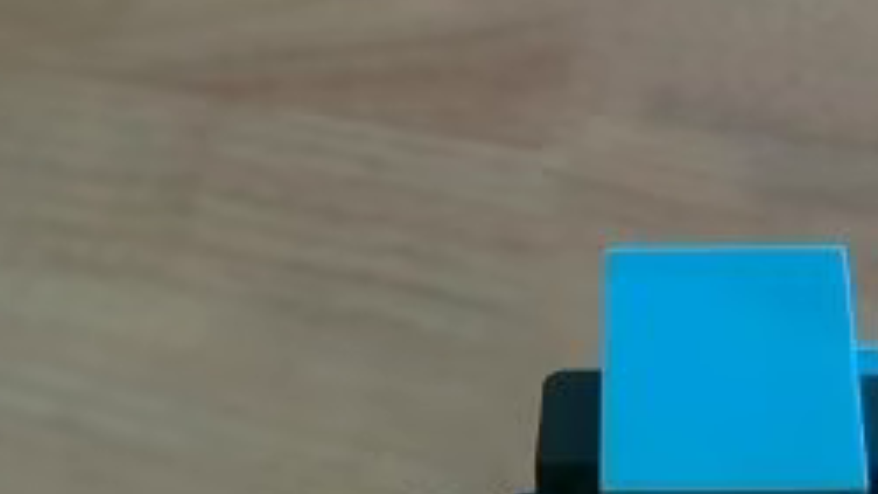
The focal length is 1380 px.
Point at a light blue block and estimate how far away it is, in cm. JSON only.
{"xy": [729, 394], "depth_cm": 15.8}
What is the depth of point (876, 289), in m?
0.28
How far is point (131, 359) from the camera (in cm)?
27.3
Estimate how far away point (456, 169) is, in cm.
29.5
